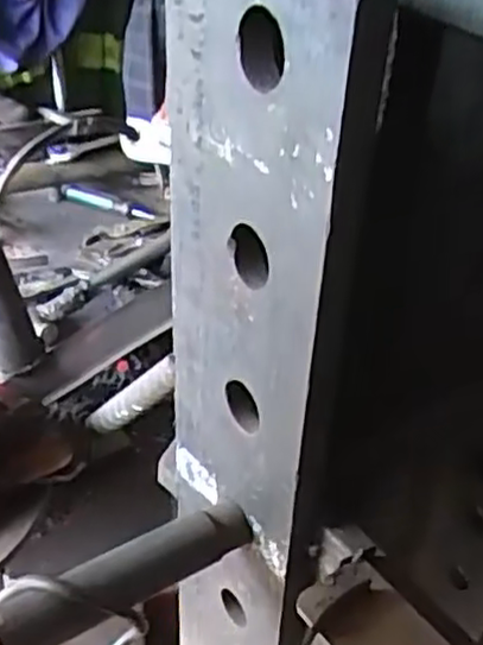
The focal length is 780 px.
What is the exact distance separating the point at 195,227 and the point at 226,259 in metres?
0.031

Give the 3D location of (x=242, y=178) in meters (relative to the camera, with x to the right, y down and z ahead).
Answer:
(0.001, -0.064, 0.365)

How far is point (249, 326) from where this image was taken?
40.0 cm

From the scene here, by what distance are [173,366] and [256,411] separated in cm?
8.1

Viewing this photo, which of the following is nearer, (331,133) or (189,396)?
(331,133)

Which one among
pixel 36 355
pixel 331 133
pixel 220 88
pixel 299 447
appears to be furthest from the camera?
pixel 36 355

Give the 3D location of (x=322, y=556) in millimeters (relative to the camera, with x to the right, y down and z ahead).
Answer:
(47, 136, 442)

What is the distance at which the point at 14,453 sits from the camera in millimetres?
533

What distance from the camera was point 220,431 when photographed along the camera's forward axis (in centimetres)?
46.8

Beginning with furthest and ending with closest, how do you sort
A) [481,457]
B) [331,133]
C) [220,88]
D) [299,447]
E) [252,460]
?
[481,457] → [252,460] → [299,447] → [220,88] → [331,133]

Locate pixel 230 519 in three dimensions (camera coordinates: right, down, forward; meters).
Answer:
(-0.007, 0.119, 0.465)

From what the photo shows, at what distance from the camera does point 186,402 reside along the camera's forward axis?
0.489 m

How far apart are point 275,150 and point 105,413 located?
29.4 cm

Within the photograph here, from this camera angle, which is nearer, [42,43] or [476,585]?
[476,585]

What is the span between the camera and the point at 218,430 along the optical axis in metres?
0.468

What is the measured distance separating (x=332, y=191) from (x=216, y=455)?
8.58 inches

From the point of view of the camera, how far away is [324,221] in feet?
1.054

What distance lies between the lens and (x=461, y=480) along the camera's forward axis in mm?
691

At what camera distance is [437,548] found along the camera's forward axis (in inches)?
29.67

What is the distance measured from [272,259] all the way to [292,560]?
18.4cm

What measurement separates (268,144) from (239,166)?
1.20 inches

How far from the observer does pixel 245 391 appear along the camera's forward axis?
432 mm

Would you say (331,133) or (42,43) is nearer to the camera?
(331,133)
